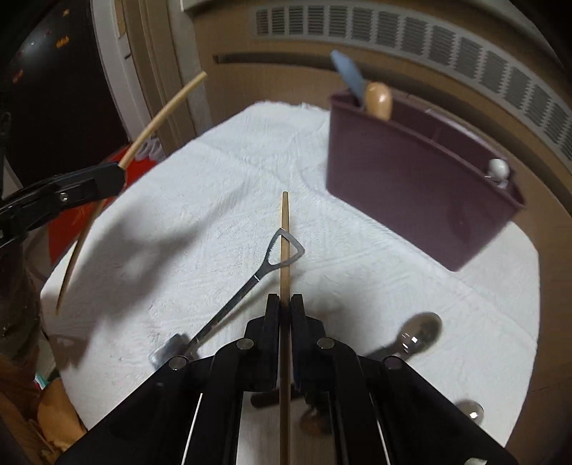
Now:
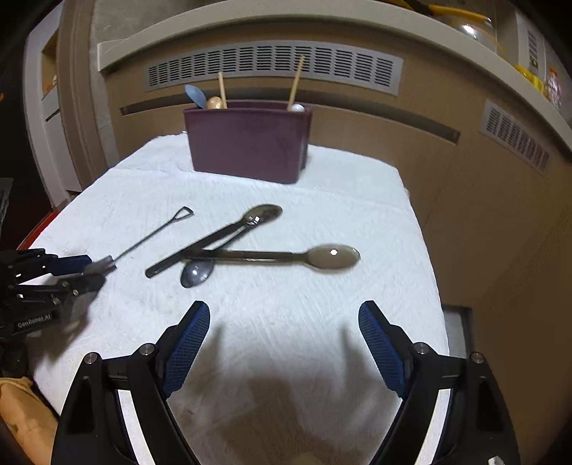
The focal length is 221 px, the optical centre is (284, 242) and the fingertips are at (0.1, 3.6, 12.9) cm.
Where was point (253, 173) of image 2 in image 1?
[417, 239]
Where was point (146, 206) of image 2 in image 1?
[249, 248]
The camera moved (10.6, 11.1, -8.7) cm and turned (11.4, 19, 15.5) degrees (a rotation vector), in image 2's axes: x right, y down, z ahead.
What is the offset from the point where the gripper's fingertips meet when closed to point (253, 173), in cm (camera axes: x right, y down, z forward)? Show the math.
Match in image 1: (417, 239)
Lens distortion: significant, but it mostly cancels in the depth
Corrected for the turn = (417, 239) rotated by (-11.4, -19, -15.5) degrees = (333, 259)
Disparity in y = 259 - 173 = 86 px
Pixels from centre = 259 - 242 = 17 px
Depth = (focal length * move down - pixels from centre * move ahead) / disparity = (221 * 11.1 - 17 * (-8.7)) / 86 = (2453.1 - (-147.9)) / 86 = 2601 / 86 = 30.2 cm
Right of the camera ~ -4.5 cm
Down from the camera ~ -9.9 cm
From the fingertips = (right, down, depth) - fingertips = (-4.5, -9.9, 30.2) - (0.1, 3.6, 12.9) = (-4.6, -13.5, 17.3) cm
Is that point where the fingertips would close? no
